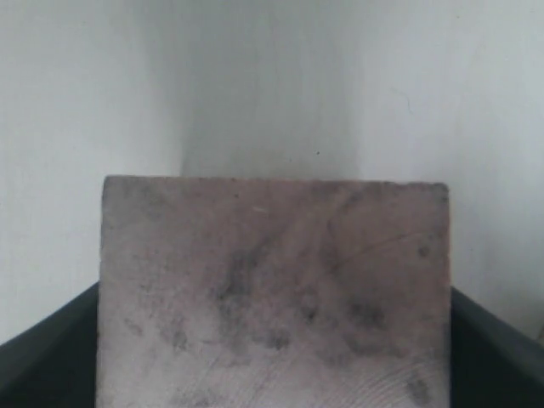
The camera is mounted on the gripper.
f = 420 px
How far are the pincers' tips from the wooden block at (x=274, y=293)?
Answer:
0.05 m.
